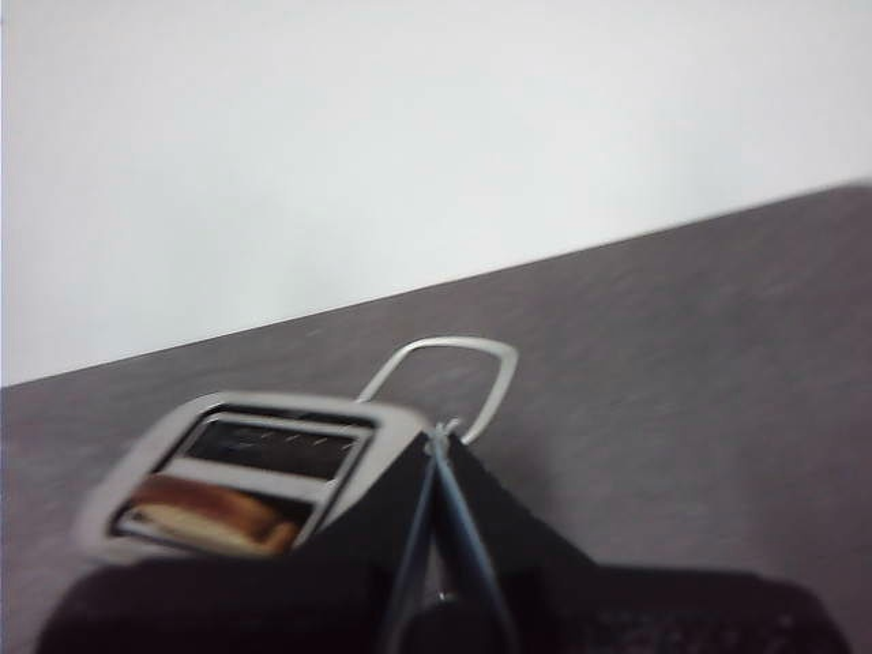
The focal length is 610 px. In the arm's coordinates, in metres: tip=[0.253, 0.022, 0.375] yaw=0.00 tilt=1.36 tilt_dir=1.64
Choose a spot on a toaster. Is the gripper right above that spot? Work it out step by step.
Toaster: at (244, 469)
Going straight down, the gripper lands: below the picture
Offset right in the picture ≈ -0.201 m
Offset up in the picture ≈ 0.205 m
Picture right, in the arm's axes = (cos(yaw), sin(yaw)) = (cos(0.00), sin(0.00)) = (1.000, 0.000)
Picture up, in the arm's axes = (-sin(yaw), cos(yaw)) = (0.000, 1.000)
Move = offset right × picture right + offset up × picture up = -0.201 × (1.000, 0.000) + 0.205 × (0.000, 1.000) = (-0.201, 0.205) m
New position = tip + move = (0.253, 0.022) + (-0.201, 0.205) = (0.052, 0.227) m
Distance to move = √((-0.201)² + 0.205²) = 0.287 m
Lined up (within 0.02 m)? 0.287 ≥ 0.02, so no
